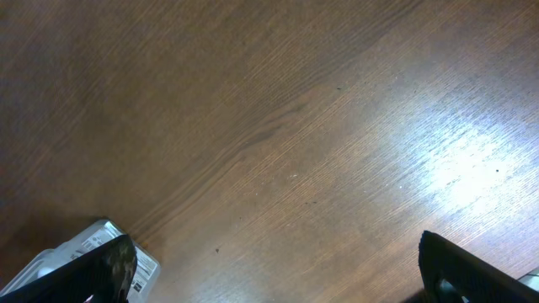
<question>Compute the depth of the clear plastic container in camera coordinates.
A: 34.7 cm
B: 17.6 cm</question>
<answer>A</answer>
